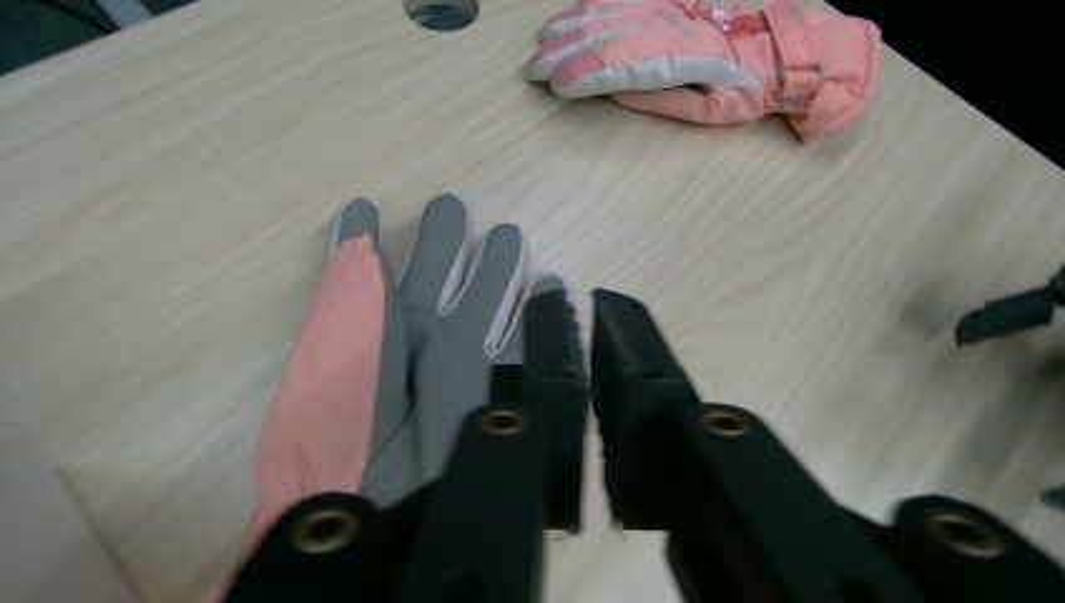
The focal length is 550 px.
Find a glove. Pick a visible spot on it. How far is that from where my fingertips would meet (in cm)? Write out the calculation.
Where the fingertips would meet: pixel (582, 332), depth ~ 11.2 cm
Glove: pixel (697, 64), depth ~ 30.1 cm
Ahead = object depth - fingertip depth = 30.1 - 11.2 = 18.9 cm
Right of the fingertips ~ 8.2 cm
Down from the fingertips ~ -13.8 cm
Distance = sqrt(ahead**2 + right**2 + down**2) = sqrt(18.9**2 + 8.2**2 + (-13.8)**2) = 24.8 cm
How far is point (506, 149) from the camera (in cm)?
31.3
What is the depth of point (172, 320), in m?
0.25
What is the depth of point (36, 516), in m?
0.21
